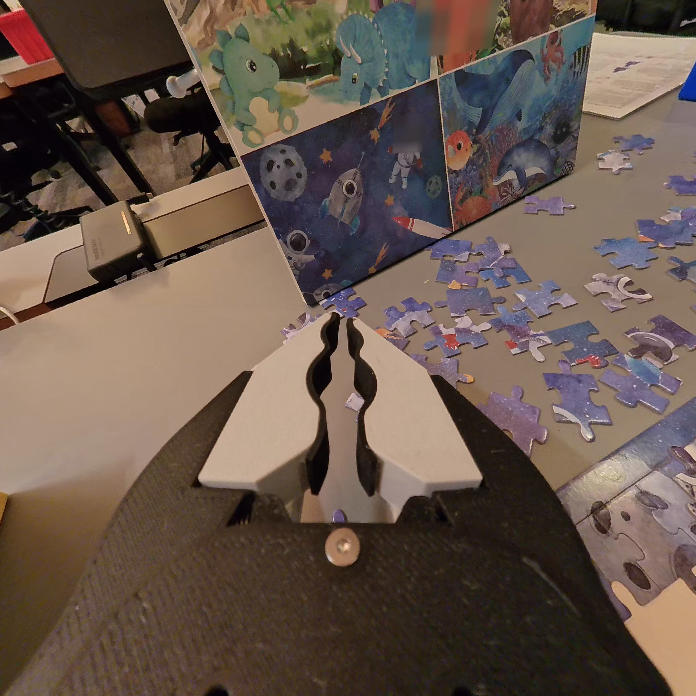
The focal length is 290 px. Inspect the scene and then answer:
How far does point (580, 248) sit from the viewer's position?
23.5cm

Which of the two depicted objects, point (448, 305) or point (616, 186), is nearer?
point (448, 305)

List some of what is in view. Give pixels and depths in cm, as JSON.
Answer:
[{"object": "box", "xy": [376, 169], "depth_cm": 21.4}]

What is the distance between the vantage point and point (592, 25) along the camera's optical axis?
23.0 centimetres

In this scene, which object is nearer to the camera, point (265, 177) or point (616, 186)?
point (265, 177)

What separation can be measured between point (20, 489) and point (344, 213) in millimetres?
285

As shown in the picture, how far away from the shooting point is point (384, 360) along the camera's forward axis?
10.2cm

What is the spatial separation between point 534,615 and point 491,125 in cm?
30.5

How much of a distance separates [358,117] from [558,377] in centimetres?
21.0

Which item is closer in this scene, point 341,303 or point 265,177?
point 265,177

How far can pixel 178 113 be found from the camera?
148.6 centimetres

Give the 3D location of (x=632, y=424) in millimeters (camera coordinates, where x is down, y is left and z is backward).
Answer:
(41, -153, -157)

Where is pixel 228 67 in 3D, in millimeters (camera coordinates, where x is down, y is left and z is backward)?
(-152, 65, -158)

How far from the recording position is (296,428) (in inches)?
3.02

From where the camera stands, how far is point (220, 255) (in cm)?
30.5

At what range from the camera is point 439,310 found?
8.77 inches

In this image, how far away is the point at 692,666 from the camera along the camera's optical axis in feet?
0.355

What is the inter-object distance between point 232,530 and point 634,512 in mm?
181
